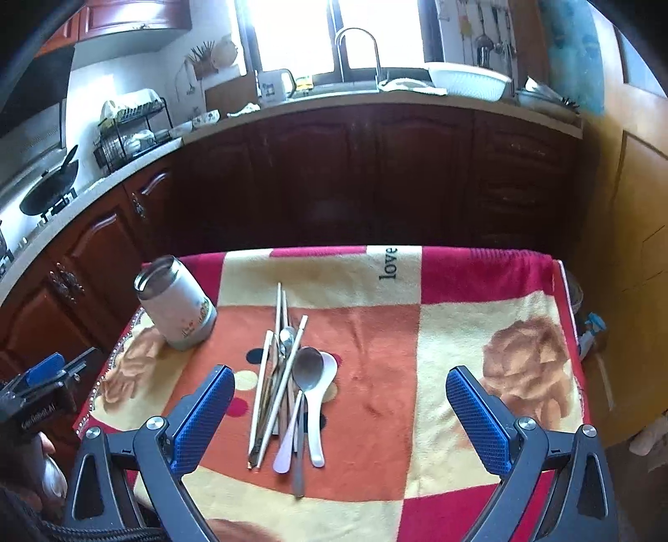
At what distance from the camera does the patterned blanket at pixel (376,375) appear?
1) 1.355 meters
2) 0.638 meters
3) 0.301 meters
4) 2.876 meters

3

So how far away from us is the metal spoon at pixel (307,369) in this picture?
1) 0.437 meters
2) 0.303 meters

2

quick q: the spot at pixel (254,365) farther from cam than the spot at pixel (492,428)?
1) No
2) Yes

2

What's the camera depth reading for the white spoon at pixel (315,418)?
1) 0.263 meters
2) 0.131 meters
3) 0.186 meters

1

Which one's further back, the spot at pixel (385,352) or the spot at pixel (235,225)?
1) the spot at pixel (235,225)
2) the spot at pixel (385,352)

1

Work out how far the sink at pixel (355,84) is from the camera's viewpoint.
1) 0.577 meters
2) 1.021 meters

2

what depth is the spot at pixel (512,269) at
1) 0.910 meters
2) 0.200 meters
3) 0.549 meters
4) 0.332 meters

4

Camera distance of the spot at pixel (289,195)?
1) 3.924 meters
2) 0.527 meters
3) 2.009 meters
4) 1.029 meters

4

